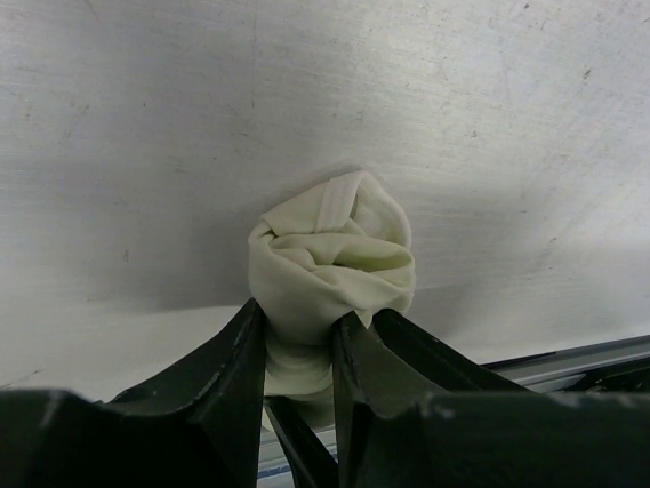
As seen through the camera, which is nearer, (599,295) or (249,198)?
(249,198)

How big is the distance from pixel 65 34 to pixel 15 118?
2.0 centimetres

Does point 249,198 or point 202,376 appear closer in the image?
point 202,376

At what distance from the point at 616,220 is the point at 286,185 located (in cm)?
16.4

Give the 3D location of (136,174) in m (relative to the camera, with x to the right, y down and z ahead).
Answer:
(-0.044, -0.016, 0.104)

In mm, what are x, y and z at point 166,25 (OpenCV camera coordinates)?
(-30, -41, 84)

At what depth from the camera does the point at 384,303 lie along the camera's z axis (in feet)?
0.44

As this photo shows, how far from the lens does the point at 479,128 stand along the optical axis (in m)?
0.13

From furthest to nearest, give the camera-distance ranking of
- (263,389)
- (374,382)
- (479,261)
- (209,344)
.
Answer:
(479,261) → (263,389) → (209,344) → (374,382)

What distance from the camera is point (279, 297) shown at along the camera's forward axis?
124 mm

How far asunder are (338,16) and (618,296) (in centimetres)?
26.8

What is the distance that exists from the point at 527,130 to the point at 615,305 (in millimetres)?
206

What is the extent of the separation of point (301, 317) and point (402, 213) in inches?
1.85

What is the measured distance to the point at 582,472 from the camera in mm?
30

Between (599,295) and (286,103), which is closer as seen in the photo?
(286,103)

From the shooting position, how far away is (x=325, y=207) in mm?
125

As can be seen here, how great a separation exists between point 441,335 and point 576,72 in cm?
13.7

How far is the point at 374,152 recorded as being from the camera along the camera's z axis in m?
0.12

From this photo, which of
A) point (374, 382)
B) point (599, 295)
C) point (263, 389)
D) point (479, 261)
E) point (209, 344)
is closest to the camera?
point (374, 382)

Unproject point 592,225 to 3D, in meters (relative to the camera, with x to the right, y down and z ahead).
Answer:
(0.119, -0.008, 0.200)

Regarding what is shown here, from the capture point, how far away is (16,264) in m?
0.11

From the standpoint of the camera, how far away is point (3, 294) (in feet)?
0.38

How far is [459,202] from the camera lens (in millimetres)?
155
